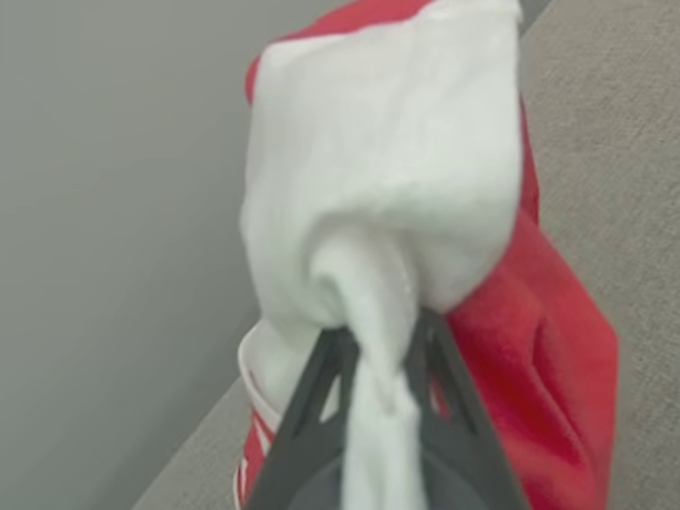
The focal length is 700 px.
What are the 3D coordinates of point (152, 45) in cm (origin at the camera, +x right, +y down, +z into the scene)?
(-12.6, -14.1, 47.5)

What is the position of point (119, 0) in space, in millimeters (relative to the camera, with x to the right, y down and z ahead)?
(-139, -160, 445)

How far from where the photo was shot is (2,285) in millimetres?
475

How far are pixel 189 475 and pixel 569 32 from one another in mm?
338

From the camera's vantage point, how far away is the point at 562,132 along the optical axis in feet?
1.221

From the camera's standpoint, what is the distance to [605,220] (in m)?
0.325

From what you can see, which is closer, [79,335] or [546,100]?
[546,100]

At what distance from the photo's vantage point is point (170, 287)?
57.7 centimetres

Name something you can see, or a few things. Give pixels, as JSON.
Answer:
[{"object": "bunched white sleeve", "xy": [386, 136]}]

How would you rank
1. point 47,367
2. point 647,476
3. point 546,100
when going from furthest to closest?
point 47,367 → point 546,100 → point 647,476

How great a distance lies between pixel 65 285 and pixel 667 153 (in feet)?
1.329

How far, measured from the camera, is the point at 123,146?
19.39 inches

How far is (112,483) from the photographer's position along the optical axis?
0.622 meters

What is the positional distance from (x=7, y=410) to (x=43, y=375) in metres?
0.036

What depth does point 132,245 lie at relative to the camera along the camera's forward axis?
0.533m

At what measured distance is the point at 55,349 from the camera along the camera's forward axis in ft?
1.728

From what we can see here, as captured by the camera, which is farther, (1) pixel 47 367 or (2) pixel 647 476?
(1) pixel 47 367

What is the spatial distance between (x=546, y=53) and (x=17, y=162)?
336 mm
